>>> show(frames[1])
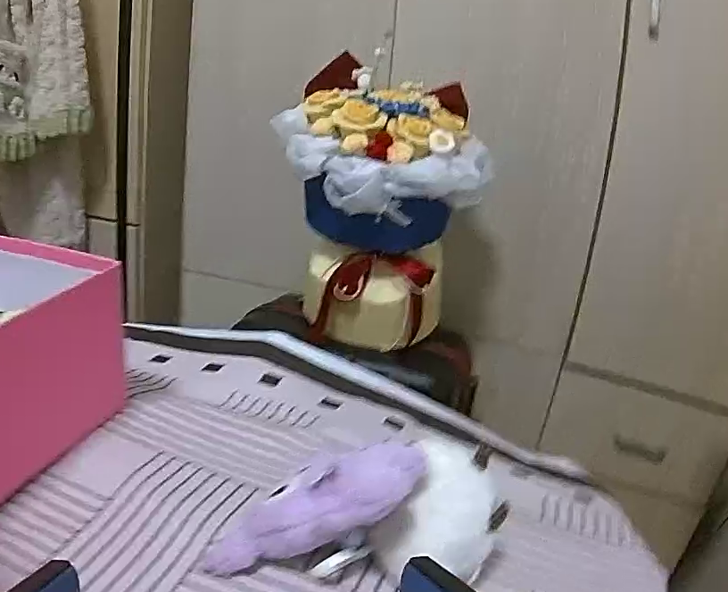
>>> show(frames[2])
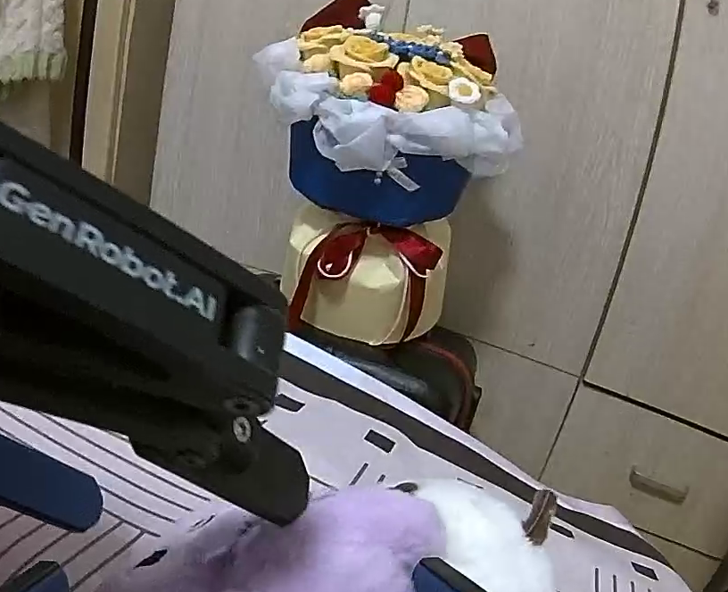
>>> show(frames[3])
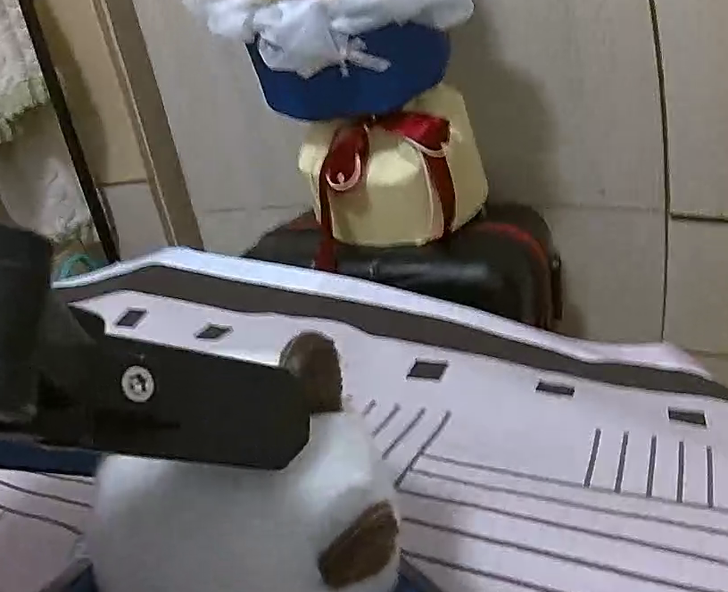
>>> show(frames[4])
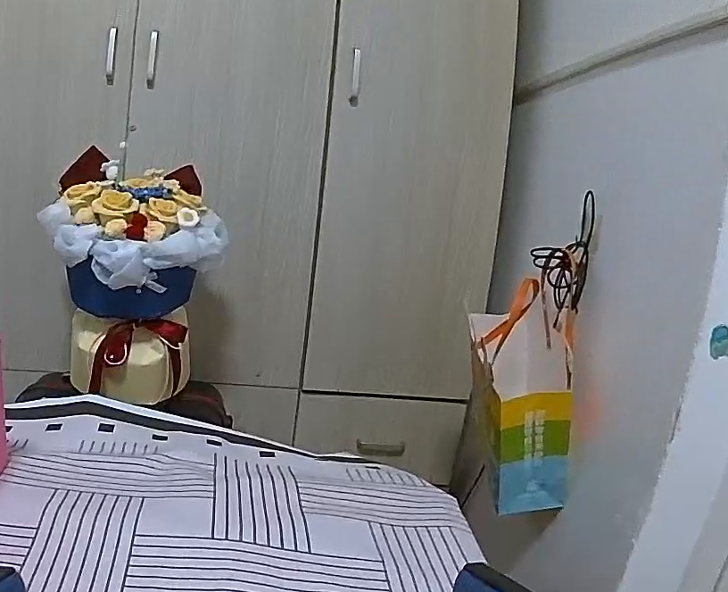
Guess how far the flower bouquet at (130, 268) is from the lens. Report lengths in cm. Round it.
About 87 centimetres
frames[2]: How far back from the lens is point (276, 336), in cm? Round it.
About 10 centimetres
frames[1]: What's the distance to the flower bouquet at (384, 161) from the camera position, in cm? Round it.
About 79 centimetres
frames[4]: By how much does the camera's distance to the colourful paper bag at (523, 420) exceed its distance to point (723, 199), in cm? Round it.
About 21 centimetres
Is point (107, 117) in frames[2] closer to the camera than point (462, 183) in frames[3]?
No
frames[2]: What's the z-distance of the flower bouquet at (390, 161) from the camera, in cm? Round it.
About 64 centimetres
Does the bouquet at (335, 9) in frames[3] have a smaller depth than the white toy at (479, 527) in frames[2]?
No
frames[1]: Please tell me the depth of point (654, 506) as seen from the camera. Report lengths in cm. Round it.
About 109 centimetres
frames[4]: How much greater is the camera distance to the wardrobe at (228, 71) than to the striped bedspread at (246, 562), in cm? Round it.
About 69 centimetres
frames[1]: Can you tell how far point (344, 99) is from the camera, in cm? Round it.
About 84 centimetres
